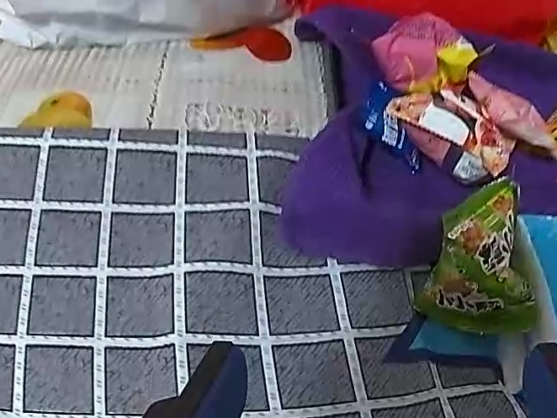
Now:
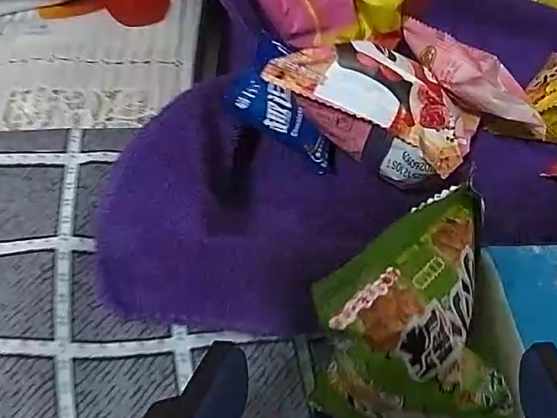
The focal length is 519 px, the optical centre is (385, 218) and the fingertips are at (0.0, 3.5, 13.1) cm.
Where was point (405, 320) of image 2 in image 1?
[481, 239]
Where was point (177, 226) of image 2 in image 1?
[343, 196]
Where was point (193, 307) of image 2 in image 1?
[346, 245]
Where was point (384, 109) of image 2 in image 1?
[459, 134]
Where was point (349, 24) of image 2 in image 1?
[433, 74]
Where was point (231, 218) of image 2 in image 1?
[368, 195]
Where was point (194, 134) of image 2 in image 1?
[346, 142]
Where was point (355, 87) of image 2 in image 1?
[442, 119]
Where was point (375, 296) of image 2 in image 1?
[467, 226]
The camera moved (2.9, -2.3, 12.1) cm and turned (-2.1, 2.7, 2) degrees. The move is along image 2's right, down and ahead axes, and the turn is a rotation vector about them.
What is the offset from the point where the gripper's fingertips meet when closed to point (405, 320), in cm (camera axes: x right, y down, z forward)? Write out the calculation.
Match in image 1: (481, 239)
Lens distortion: small
Corrected for the turn = (481, 239) rotated by (2.1, -2.7, -2) degrees = (456, 217)
Parallax in y = 217 - 320 = -103 px
Pixels from centre = 217 - 218 = -1 px
Depth = (focal length × move down - pixels from centre × move ahead) / parallax = (519 × (-2.3) - (-1) × 12.1) / (-103) = (-1193.7 - (-12.1)) / (-103) = -1181.6 / (-103) = 11.5 cm
Right of the camera = (x - centre x) × depth / focal length = (405 - 385) × 11.5 / 519 = 0.4 cm
Down from the camera = (y - centre y) × depth / focal length = (320 - 218) × 11.5 / 519 = 2.3 cm
From the fingertips = (right, down, depth) - fingertips = (0.4, 2.3, 11.5) - (0.0, 3.5, 13.1) = (0.4, -1.2, -1.6) cm
Would closing now pinch that exact spot? maybe
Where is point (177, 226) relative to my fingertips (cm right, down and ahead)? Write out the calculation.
Match in image 1: (343, 196)
Lens distortion: too large to triangulate
Depth ≈ 14.8 cm
Right of the camera ≈ -6.3 cm
Down from the camera ≈ 0.2 cm
From the fingertips = (right, down, depth) - fingertips = (-6.3, 0.2, 14.8) - (0.0, 3.5, 13.1) = (-6.3, -3.3, 1.7) cm
Would closing now pinch that exact spot? no
